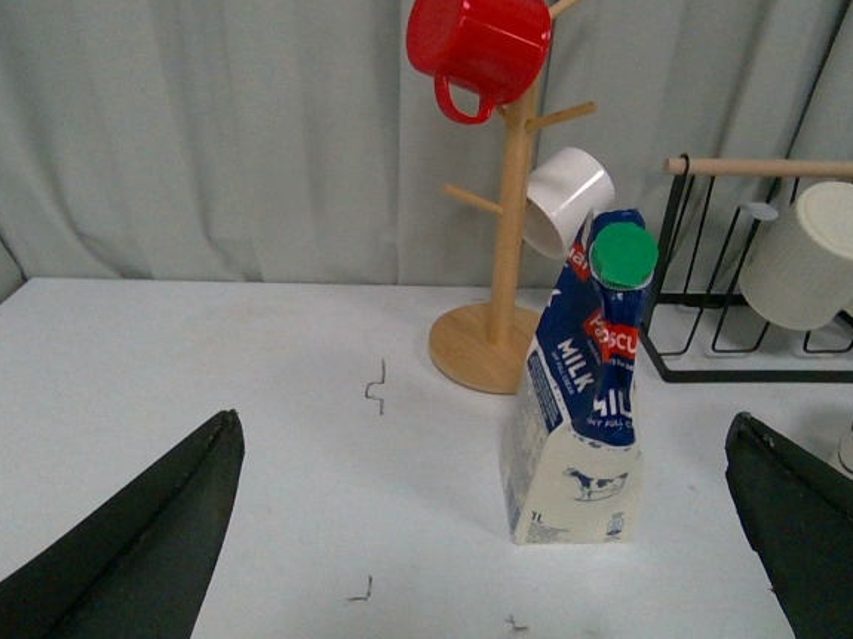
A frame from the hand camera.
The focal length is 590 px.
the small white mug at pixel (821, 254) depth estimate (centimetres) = 41.9
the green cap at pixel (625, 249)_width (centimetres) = 2.9
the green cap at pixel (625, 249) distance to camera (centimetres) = 28.0
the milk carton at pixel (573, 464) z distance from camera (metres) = 0.318
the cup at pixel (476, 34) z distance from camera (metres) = 0.353
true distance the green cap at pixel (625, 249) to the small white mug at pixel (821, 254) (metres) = 0.235
